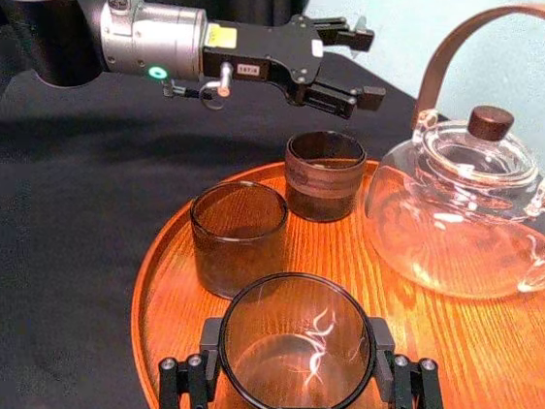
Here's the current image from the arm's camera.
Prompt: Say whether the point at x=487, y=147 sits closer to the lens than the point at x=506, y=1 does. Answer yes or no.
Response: yes

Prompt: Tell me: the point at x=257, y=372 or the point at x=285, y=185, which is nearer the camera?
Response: point at x=257, y=372

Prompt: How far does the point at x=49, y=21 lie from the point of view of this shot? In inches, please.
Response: 11.2

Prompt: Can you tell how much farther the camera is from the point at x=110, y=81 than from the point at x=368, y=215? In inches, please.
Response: 12.8

